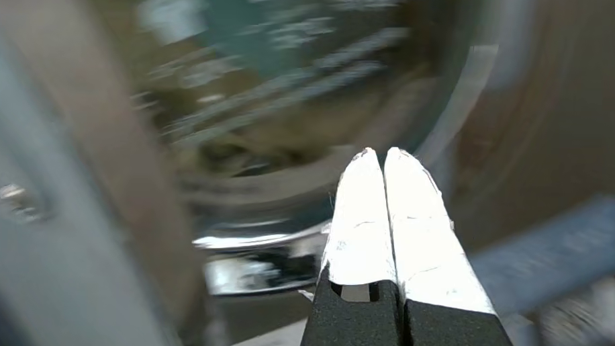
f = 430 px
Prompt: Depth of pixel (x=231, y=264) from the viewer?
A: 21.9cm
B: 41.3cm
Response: B

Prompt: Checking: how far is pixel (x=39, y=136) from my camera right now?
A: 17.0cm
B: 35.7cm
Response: B

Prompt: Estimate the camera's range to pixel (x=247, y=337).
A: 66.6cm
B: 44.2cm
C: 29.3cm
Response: B

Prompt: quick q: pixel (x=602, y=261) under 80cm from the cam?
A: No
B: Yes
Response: B

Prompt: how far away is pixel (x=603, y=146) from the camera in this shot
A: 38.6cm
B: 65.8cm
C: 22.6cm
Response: A

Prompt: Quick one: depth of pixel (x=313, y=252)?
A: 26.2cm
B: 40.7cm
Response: B

